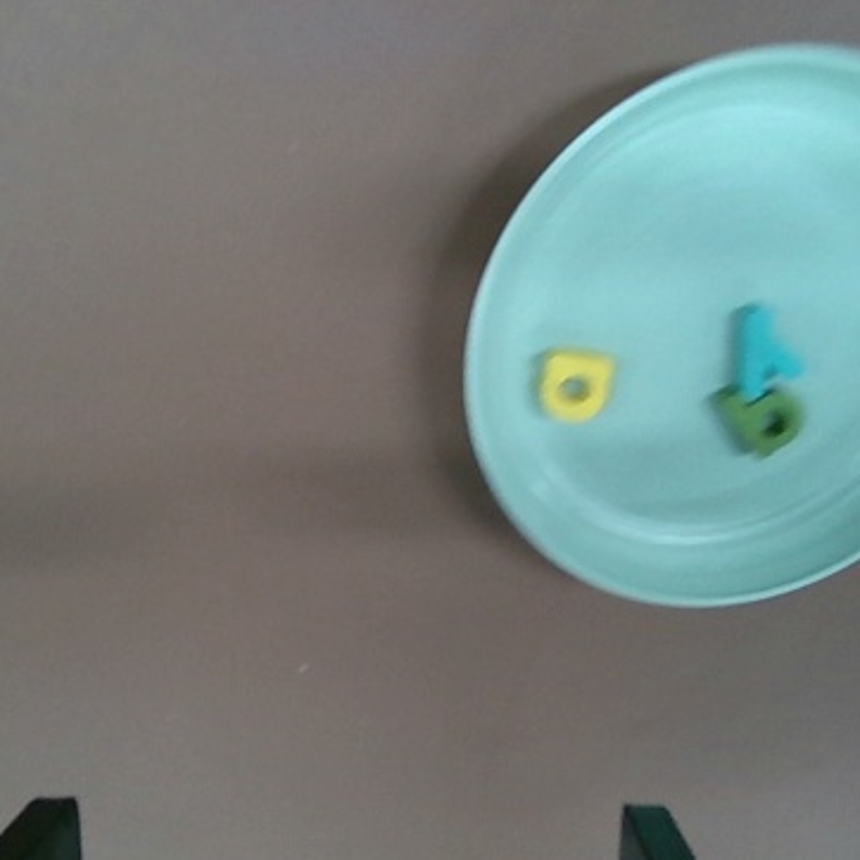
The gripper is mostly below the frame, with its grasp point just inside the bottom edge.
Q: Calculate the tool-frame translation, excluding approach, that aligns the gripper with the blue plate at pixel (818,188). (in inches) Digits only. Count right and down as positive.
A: [+5.9, -5.7]
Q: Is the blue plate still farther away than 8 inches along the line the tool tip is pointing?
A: No.
